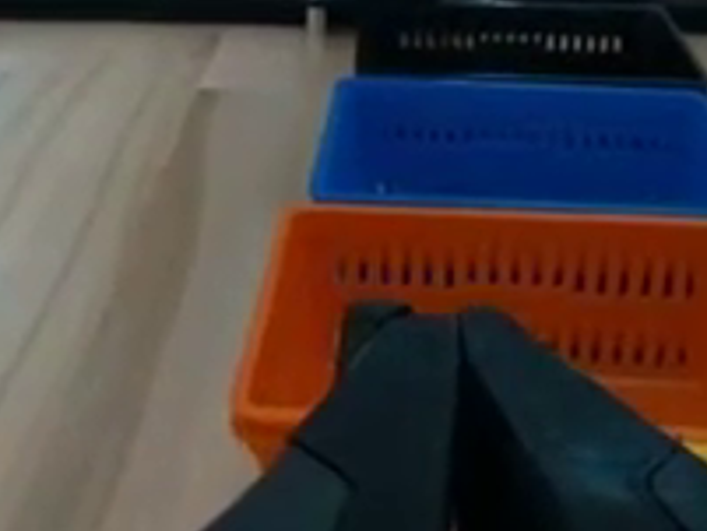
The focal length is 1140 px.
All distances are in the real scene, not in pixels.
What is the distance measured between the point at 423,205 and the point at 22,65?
399 mm

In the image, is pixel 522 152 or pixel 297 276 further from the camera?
pixel 522 152

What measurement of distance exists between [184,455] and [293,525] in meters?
0.305

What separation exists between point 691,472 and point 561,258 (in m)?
0.293

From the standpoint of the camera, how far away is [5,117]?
60.8 centimetres

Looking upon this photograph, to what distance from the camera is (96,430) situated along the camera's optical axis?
375mm

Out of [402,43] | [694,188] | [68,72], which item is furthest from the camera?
[68,72]

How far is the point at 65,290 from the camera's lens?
0.457 m

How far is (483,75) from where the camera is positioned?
478 millimetres

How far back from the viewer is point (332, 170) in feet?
1.300

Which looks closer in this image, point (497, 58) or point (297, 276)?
point (297, 276)

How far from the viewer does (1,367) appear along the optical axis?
0.410m

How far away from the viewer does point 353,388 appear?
0.284ft

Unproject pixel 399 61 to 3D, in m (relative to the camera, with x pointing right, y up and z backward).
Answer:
(0.021, 0.094, -0.519)

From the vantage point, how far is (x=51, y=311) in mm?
444

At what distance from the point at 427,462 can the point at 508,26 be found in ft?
1.636

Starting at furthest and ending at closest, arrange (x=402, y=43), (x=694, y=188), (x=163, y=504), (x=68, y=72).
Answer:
(x=68, y=72), (x=402, y=43), (x=694, y=188), (x=163, y=504)

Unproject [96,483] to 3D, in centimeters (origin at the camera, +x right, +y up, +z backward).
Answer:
(-7.8, -6.5, -35.1)

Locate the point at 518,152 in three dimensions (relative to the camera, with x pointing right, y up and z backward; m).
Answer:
(0.069, 0.048, -0.475)

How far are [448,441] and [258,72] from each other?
606 mm

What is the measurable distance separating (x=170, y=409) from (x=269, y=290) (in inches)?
3.20

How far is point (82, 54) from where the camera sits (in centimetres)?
69.1
